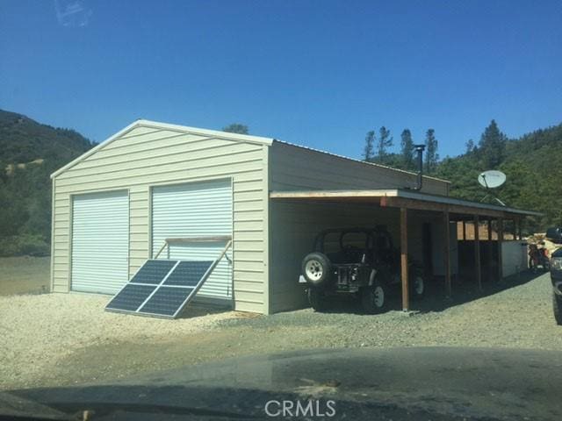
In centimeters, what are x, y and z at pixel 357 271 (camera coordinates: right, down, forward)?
(168, 133, 1145)

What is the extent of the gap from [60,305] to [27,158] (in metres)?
69.8

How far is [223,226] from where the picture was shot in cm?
1323

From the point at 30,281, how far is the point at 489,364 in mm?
22493

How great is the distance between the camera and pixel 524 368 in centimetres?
388

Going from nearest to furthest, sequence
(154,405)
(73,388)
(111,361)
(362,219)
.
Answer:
(154,405) < (73,388) < (111,361) < (362,219)

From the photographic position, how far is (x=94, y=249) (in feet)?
55.1

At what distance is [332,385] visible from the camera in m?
3.49

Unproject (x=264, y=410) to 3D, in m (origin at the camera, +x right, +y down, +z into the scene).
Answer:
(-0.09, 1.07, 2.81)

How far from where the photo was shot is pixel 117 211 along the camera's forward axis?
16062 millimetres

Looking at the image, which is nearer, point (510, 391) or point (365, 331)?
point (510, 391)

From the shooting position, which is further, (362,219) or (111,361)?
(362,219)

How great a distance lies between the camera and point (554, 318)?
1046 centimetres

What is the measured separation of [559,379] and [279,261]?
9025 mm

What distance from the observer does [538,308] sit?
12.0 meters

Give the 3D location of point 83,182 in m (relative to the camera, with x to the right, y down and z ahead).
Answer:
(-6.45, -0.90, 17.16)

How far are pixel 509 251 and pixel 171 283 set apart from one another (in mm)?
14659

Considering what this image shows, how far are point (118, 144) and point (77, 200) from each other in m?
2.93

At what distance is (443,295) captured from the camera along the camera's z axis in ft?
49.3

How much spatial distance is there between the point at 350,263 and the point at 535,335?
163 inches

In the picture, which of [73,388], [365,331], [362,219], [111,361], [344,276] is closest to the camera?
[73,388]

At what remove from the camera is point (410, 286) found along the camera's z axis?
13492 mm

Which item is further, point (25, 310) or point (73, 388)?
point (25, 310)
